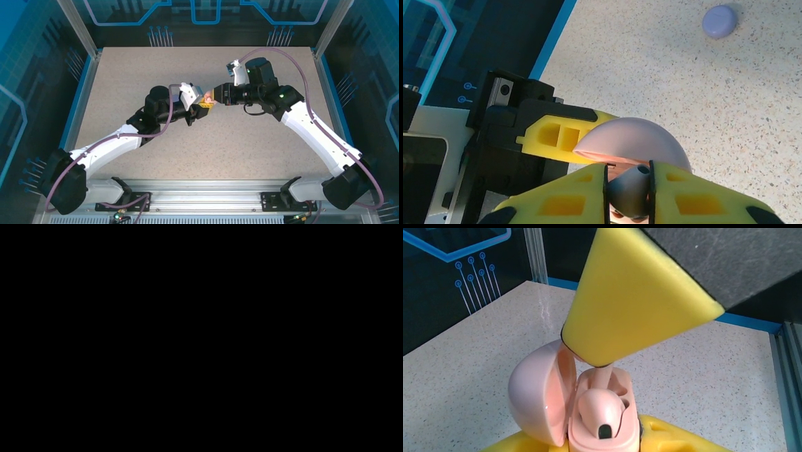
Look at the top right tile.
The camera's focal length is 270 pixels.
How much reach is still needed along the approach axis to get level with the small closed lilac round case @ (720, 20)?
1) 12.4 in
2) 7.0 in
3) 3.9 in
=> 1
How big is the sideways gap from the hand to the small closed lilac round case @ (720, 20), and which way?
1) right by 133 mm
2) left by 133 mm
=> 1
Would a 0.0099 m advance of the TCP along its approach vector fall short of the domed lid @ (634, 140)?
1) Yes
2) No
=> 1
